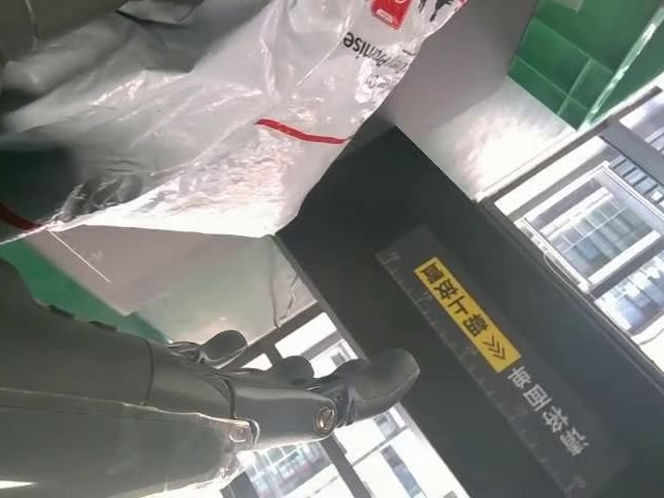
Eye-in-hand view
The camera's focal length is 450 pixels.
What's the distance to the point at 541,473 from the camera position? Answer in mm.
289 mm.
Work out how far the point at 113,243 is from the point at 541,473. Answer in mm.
317 mm.
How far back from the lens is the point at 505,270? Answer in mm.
347 mm.
